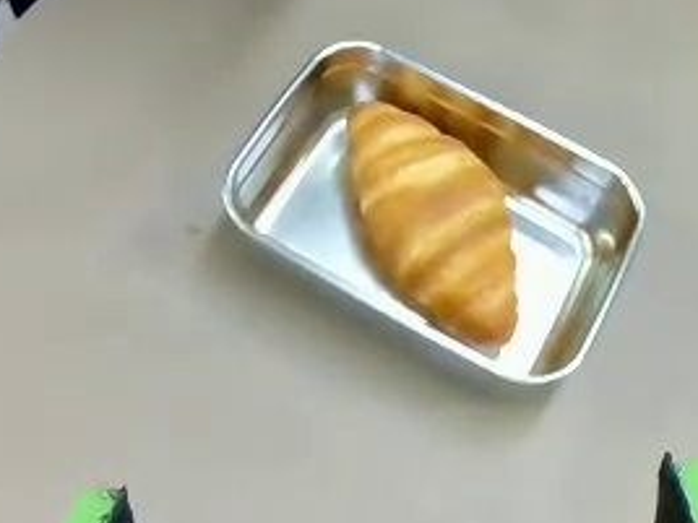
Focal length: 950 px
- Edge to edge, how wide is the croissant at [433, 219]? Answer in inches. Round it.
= 3
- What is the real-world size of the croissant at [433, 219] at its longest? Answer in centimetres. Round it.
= 11
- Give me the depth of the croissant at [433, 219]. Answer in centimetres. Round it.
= 45
